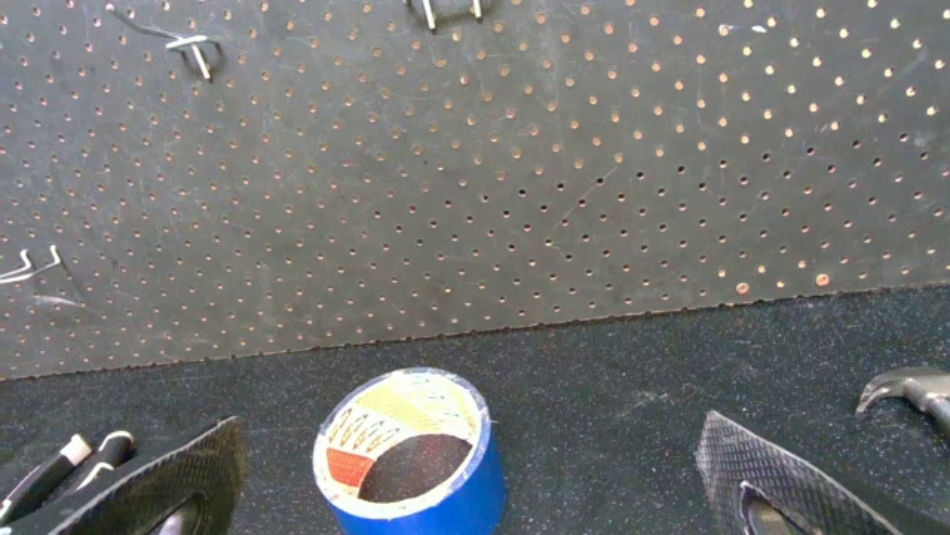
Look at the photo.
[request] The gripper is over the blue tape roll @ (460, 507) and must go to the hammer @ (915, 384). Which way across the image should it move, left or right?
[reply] right
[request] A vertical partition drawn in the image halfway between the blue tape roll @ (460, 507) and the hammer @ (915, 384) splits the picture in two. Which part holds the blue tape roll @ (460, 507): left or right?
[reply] left
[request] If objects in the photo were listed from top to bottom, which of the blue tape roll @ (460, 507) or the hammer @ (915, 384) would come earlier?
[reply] the hammer
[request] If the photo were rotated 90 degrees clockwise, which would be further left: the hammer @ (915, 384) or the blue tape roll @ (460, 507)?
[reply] the blue tape roll
